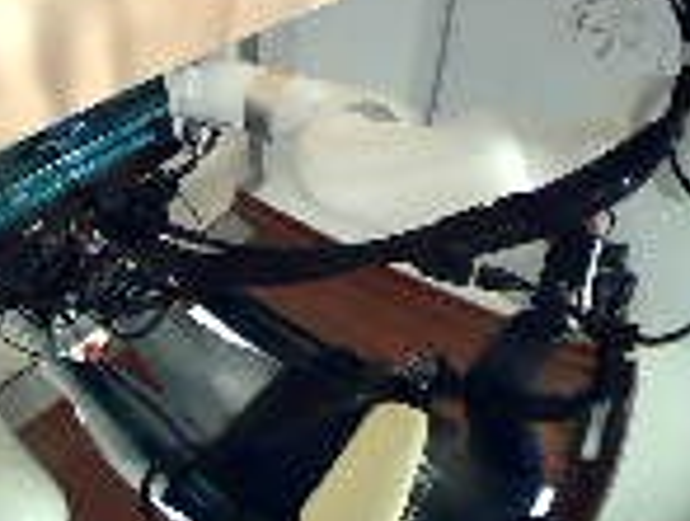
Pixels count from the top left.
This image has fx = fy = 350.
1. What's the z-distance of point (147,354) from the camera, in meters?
I'd say 0.769 meters.
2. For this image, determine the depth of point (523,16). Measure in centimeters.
Estimated at 79.0 centimeters.
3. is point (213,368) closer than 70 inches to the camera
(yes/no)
Yes
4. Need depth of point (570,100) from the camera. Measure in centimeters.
90.8 centimeters or so.
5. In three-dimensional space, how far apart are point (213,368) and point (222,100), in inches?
Looks like 22.3 inches.
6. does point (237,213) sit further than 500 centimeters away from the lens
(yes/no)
No
